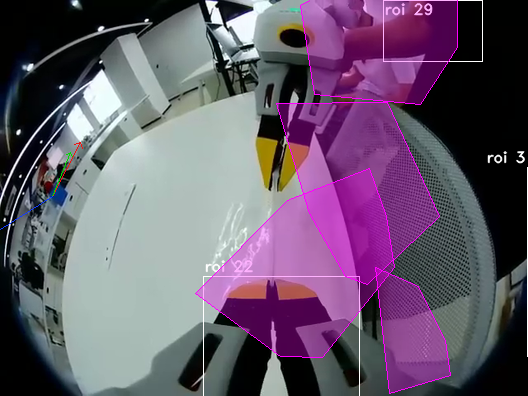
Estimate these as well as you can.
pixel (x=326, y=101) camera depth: 14.2 centimeters.
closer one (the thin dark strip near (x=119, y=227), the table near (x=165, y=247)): The table.
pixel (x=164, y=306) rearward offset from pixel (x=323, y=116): 8.4 centimeters.
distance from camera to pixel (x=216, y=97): 236.3 centimeters.
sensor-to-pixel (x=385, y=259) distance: 20.9 centimeters.
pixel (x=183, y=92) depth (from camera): 365.9 centimeters.
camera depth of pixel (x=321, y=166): 34.0 centimeters.
